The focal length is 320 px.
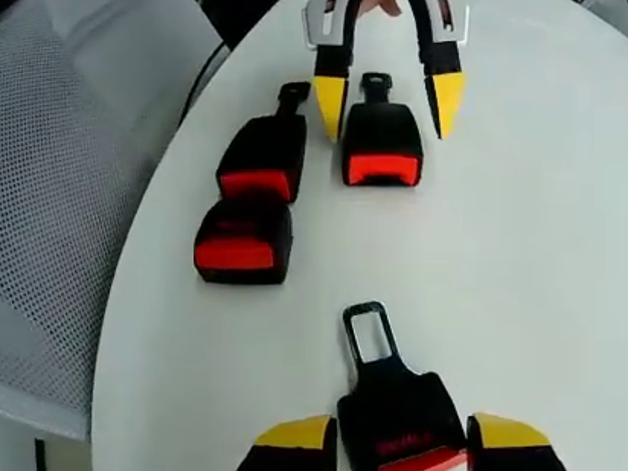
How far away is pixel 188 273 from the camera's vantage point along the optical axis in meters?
0.192

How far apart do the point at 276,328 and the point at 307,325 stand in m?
0.017

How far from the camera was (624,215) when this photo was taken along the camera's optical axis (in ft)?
0.619

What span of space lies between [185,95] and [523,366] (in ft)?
1.322

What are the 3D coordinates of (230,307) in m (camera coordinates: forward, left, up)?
(0.176, 0.048, -0.039)

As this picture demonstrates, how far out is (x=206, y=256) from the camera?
0.165 m

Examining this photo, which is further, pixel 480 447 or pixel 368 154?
pixel 368 154

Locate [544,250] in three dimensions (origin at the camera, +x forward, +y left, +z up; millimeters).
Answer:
(177, -154, -5)

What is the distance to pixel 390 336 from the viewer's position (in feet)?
0.489

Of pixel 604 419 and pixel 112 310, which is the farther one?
pixel 112 310

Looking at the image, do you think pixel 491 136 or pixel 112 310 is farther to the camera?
pixel 491 136

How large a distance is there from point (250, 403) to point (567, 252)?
0.225 metres

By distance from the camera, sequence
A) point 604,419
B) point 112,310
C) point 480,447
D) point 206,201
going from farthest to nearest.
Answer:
point 206,201 → point 112,310 → point 604,419 → point 480,447

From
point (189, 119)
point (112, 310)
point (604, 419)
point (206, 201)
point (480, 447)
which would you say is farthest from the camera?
point (189, 119)

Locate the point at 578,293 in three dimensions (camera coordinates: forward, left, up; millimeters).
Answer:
(156, -170, -32)

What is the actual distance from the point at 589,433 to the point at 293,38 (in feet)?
1.707

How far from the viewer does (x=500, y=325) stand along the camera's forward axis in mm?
152

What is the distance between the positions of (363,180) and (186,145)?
6.67 inches

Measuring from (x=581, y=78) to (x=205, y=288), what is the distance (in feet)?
1.759

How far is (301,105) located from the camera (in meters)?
0.277

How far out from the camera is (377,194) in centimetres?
21.3

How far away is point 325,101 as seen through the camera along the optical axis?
0.664ft

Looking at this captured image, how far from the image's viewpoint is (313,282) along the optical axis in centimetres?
18.0
